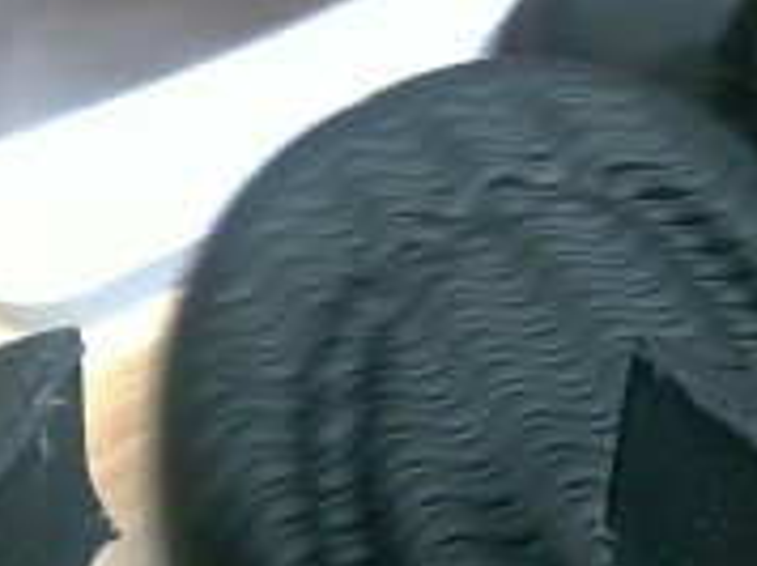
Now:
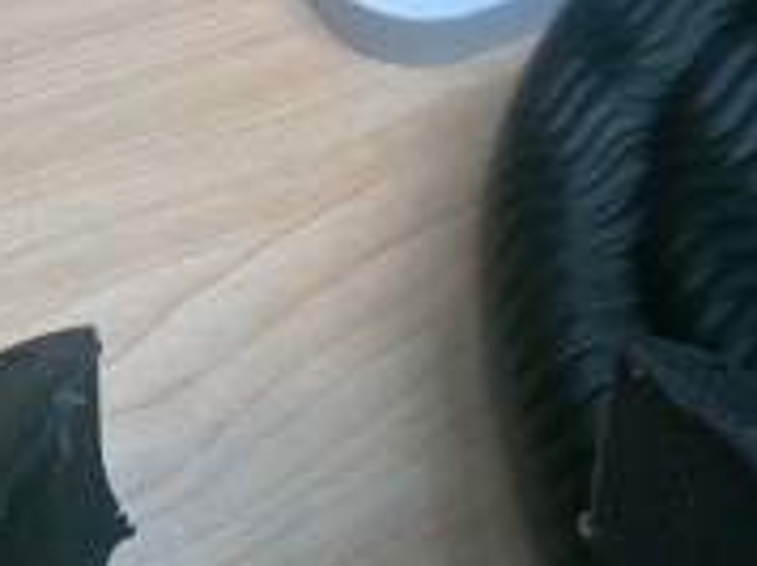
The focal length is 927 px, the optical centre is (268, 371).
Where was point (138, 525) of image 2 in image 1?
out of view
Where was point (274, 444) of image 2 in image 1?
out of view
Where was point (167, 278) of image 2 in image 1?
out of view
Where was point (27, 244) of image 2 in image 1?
out of view
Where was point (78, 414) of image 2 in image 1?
on the gripper
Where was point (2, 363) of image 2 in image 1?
on the gripper
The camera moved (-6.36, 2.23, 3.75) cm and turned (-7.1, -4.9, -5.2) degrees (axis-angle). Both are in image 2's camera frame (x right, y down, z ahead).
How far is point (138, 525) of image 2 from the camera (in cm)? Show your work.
In image 1: out of view, so can't triangulate
Depth ~ 14.6 cm
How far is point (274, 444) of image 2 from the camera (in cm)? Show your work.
In image 1: out of view, so can't triangulate
Depth ~ 15.2 cm
